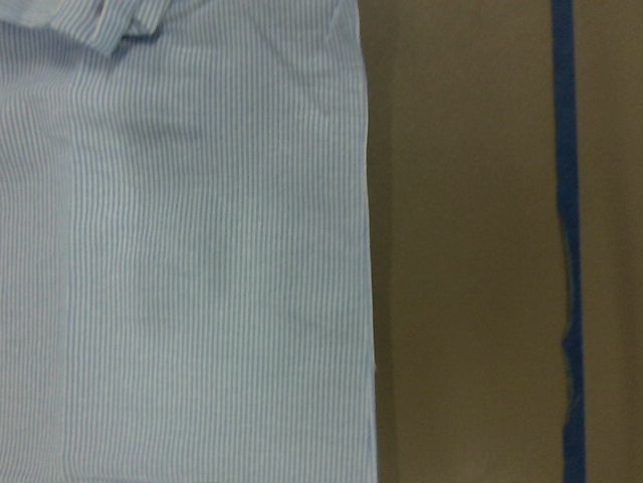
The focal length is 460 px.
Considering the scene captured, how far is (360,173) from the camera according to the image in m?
0.22

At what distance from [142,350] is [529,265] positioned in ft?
0.63

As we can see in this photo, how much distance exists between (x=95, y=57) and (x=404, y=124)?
161mm

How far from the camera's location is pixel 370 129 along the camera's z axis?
22.5 centimetres

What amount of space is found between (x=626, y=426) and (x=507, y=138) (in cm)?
14.2

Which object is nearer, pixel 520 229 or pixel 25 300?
pixel 520 229

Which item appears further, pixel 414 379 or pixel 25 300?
pixel 25 300

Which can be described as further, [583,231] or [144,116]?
[144,116]

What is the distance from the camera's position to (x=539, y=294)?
0.708ft

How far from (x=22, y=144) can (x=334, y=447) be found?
0.22 m

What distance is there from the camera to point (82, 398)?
235 mm

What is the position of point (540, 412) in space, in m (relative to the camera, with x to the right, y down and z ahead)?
(0.101, 0.080, 0.215)

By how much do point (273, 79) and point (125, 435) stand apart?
7.57 inches

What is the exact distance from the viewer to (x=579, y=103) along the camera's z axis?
0.21 metres

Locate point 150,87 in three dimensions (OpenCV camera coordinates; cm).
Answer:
(-8.7, -7.7, 23.4)

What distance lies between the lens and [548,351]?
0.21 meters

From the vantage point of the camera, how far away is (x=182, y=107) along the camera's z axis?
23.2 cm

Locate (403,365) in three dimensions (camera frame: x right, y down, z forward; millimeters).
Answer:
(39, 60, 222)

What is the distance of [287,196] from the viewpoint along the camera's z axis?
0.23 m

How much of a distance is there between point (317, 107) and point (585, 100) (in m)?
0.12

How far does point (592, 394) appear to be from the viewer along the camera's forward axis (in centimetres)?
21.3
